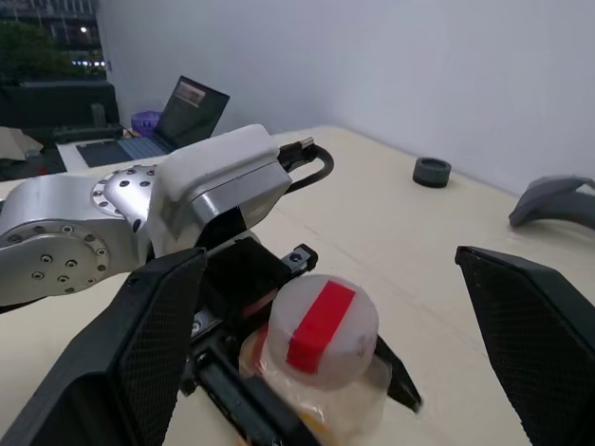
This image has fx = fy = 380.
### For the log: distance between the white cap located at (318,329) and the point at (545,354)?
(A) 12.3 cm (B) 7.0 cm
(B) 7.0 cm

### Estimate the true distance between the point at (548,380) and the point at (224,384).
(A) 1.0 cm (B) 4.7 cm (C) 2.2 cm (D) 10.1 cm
(D) 10.1 cm

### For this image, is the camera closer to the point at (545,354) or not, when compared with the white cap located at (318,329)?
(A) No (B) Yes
(B) Yes

